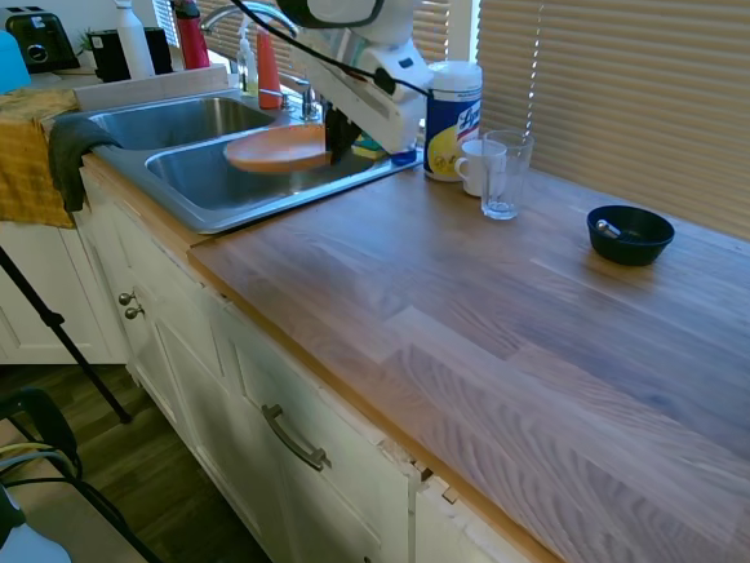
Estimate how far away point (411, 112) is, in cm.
58.3
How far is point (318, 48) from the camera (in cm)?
62.9
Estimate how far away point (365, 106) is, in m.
0.619
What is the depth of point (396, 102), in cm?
56.8
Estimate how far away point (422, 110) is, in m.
0.598
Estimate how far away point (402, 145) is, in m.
0.608
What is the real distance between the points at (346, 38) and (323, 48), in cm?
7.7
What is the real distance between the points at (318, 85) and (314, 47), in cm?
4.7
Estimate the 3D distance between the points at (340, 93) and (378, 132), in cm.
7.2
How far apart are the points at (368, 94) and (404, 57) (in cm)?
6.6
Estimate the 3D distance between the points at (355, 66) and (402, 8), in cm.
8.4
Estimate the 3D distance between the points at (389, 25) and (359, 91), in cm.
10.2
